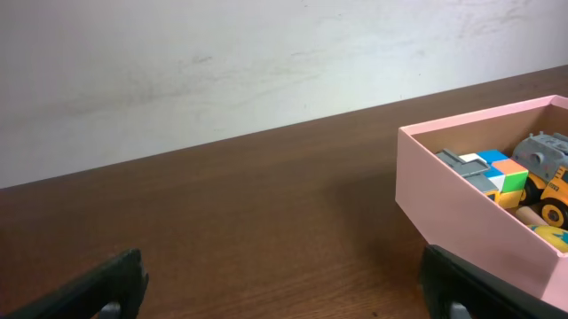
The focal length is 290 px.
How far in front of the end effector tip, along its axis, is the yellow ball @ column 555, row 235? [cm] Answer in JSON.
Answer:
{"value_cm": 10.4}
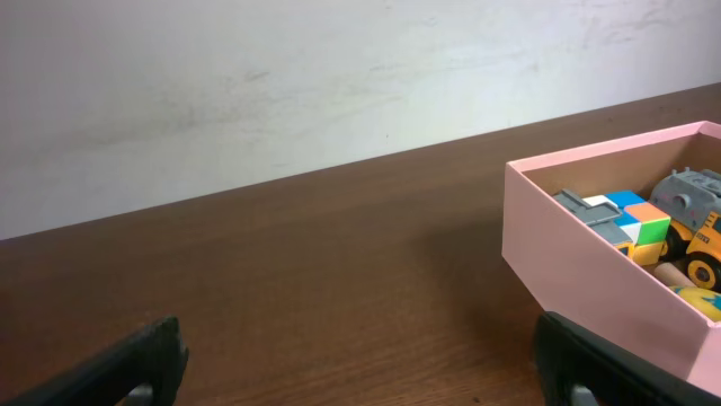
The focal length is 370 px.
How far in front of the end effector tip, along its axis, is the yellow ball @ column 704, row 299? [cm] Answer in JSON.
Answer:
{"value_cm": 10.4}
